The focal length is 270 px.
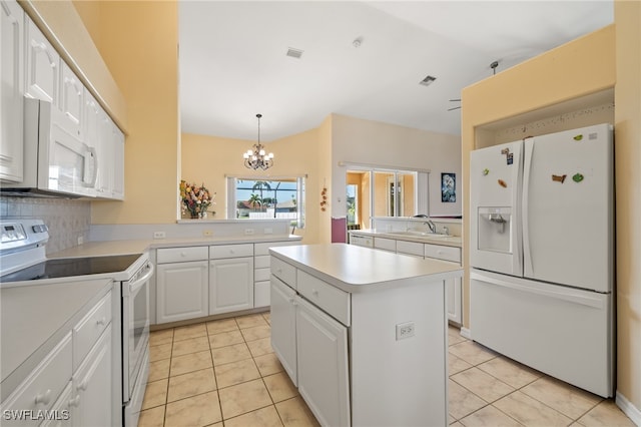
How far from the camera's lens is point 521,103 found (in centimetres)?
222

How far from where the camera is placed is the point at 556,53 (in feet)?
6.57

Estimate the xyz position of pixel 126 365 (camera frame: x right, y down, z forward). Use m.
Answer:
(-1.02, 0.80, 1.40)

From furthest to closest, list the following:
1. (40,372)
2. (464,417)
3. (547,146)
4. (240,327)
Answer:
(240,327), (547,146), (464,417), (40,372)

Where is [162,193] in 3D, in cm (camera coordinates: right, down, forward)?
(-179, -22, 302)

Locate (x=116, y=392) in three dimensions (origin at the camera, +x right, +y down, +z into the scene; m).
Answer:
(-1.02, 0.89, 1.33)

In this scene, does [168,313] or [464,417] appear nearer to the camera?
[464,417]

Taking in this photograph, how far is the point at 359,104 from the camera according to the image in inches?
200

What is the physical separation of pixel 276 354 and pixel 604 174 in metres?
2.52

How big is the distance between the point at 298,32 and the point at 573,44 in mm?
2669

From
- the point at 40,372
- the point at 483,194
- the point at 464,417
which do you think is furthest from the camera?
the point at 483,194

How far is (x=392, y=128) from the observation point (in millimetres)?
6012

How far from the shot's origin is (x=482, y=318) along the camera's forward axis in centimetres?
235

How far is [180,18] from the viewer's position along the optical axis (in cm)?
304

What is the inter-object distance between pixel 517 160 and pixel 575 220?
557mm

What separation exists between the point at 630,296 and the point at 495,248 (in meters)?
0.80

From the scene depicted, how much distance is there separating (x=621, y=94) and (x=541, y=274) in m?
1.25

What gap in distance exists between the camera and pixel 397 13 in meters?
3.11

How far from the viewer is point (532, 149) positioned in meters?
1.98

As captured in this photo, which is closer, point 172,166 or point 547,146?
point 547,146

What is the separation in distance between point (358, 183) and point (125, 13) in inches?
212

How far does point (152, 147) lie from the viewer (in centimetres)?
298

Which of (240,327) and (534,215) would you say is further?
(240,327)
